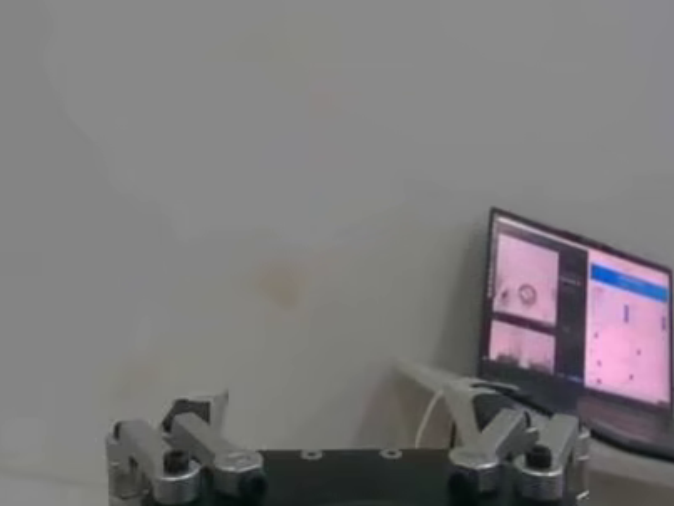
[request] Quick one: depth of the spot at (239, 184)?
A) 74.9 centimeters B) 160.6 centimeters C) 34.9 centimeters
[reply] A)
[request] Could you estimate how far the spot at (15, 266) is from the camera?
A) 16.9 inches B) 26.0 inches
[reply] B)
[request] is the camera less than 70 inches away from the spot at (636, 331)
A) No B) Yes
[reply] B)
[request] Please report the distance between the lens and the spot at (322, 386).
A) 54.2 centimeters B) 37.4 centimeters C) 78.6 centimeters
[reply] C)
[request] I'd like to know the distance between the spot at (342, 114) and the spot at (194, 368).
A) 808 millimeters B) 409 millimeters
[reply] B)
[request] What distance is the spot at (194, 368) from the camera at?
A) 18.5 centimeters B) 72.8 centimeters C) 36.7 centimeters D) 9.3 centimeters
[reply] B)
